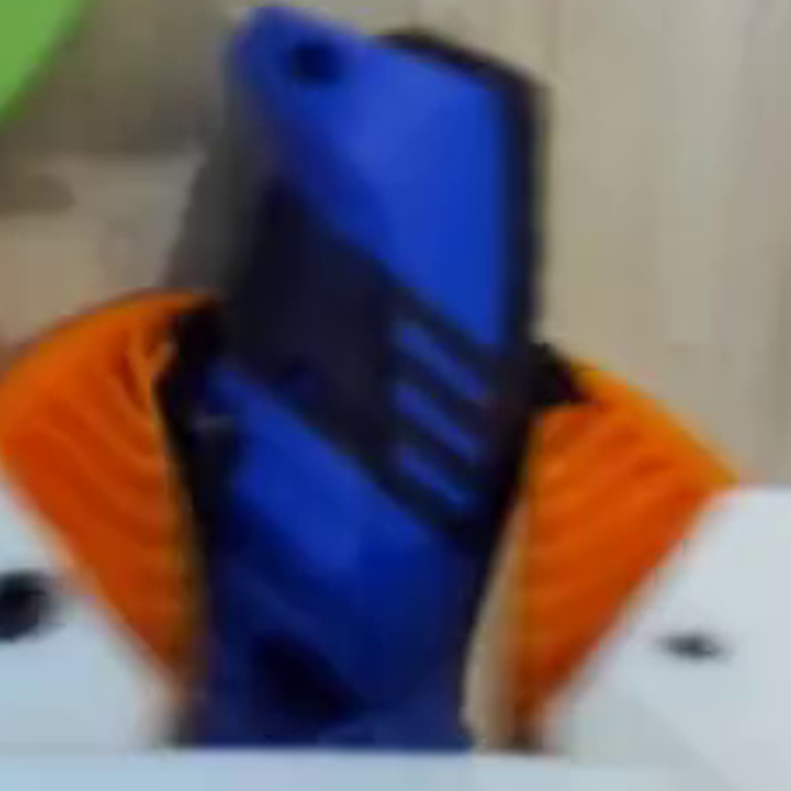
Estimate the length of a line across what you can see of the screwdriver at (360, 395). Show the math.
Real size ≈ 4.7 cm
Edge pixels: (188, 366), (526, 424)
Apparent size = sqrt((526 - 188)^2 + (424 - 366)^2) = 343 px
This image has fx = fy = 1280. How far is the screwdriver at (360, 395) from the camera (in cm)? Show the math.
Distance from the camera = focal length * real size / apparent size = 1280 * 4.7 / 343 = 17.5 cm
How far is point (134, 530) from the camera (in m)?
0.16
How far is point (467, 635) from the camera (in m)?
0.18
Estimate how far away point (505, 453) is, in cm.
17.4
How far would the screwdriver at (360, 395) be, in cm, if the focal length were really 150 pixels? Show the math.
Distance from the camera = focal length * real size / apparent size = 150 * 4.7 / 343 = 2.1 cm
